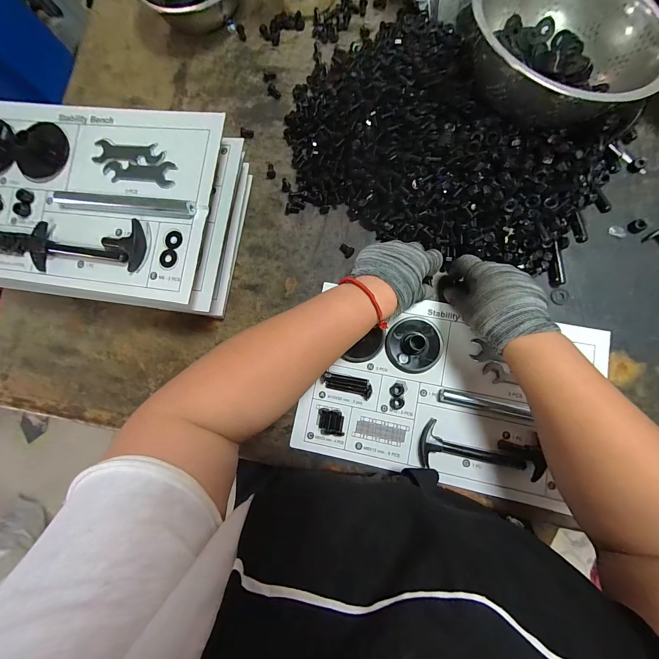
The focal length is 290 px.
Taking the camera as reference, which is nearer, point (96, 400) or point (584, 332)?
point (584, 332)

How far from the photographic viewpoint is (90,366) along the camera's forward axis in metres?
0.435

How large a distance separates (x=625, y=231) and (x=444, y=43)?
33.2 centimetres

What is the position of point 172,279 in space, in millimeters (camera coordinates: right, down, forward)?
(-178, -56, 329)

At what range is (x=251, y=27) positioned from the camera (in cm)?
47.3

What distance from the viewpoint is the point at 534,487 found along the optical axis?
34.3 cm

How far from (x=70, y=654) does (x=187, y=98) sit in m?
0.632

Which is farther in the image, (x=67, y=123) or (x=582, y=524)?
(x=67, y=123)

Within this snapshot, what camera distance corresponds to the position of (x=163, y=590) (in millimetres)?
149

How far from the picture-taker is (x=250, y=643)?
13.9 centimetres

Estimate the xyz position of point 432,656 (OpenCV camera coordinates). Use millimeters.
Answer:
(47, 149, 132)

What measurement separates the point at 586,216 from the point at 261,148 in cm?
47.5

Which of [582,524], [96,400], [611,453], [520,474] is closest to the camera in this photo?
[611,453]

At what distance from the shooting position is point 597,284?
1.254 ft

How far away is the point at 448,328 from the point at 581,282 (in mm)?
184

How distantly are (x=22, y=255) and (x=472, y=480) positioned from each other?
61.4 cm

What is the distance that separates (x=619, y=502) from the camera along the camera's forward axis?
0.232 m

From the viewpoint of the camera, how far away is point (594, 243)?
0.384 metres

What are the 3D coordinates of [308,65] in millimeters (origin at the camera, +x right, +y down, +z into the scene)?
(-34, -423, 466)

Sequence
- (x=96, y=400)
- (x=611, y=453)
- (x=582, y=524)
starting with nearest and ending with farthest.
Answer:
(x=611, y=453), (x=582, y=524), (x=96, y=400)

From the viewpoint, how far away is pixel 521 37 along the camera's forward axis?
1.145 feet

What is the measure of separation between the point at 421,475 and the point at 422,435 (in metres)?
0.061

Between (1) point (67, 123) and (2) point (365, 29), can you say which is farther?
(2) point (365, 29)
